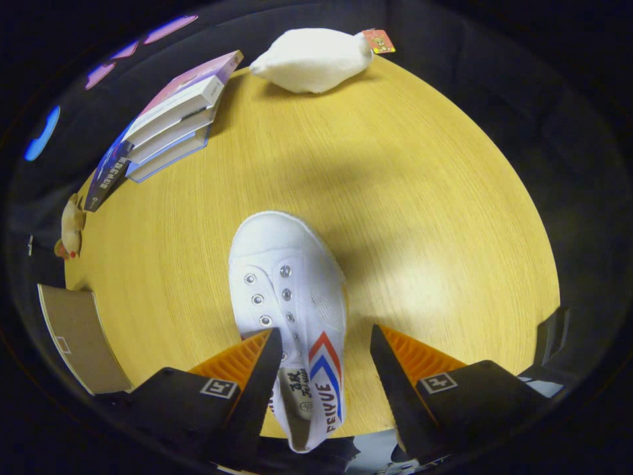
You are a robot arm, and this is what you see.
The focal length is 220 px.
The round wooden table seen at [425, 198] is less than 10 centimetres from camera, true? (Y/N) N.
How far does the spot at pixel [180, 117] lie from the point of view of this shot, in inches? 8.0 inches.
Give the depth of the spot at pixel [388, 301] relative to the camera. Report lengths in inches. 6.5 inches.
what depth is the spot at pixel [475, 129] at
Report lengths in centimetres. 18.9 centimetres.
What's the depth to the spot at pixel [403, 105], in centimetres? 22.0 centimetres.
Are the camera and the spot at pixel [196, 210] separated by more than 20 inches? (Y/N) N.
